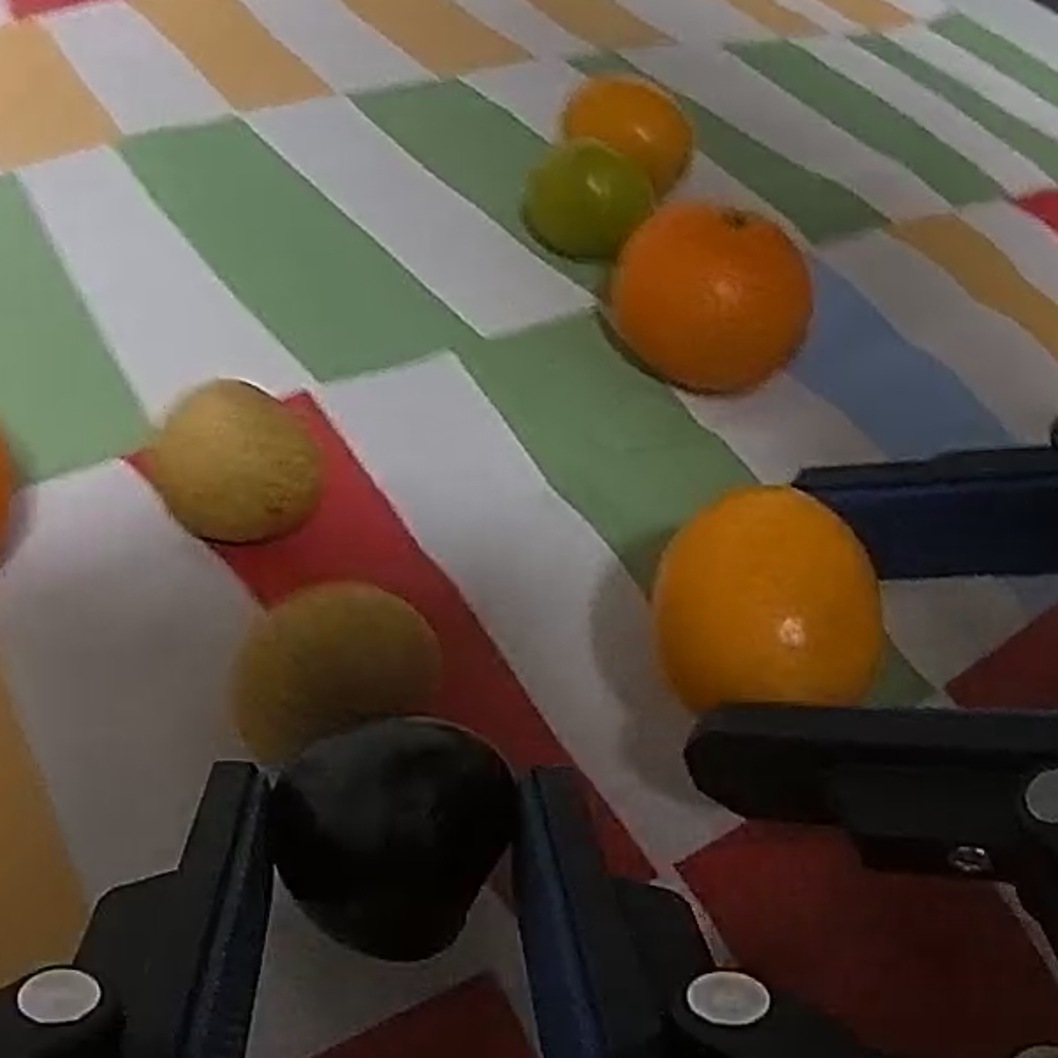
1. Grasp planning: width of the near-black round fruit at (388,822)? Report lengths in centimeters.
Approx. 2.6 centimeters
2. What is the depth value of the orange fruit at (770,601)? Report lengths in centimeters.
Approx. 13.1 centimeters
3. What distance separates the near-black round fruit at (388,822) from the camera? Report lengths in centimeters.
Approx. 11.4 centimeters
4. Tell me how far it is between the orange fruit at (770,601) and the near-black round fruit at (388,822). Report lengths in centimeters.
Approx. 5.6 centimeters
